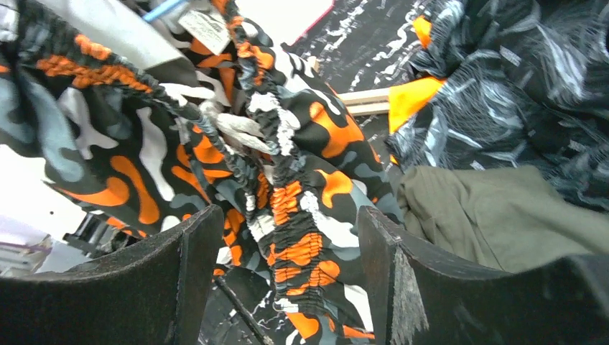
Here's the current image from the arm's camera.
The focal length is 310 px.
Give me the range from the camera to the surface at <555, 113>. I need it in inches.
10.7

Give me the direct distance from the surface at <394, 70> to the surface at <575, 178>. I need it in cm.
33.4

